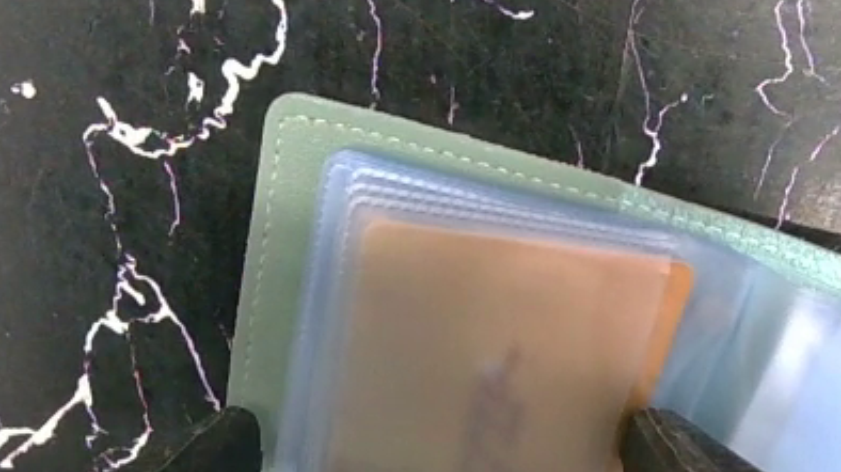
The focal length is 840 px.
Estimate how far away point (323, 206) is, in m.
0.142
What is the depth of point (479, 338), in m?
0.144
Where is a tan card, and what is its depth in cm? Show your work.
Location: (496, 364)
Opposite edges: (330, 420), (614, 468)
Size in the image = √((614 − 330)² + (468 − 420)²) = 288 px
Actual size ≈ 5.2 cm
Distance = focal length × actual size / size in the image = 840 × 5.2 / 288 = 15.2 cm
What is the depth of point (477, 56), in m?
0.132
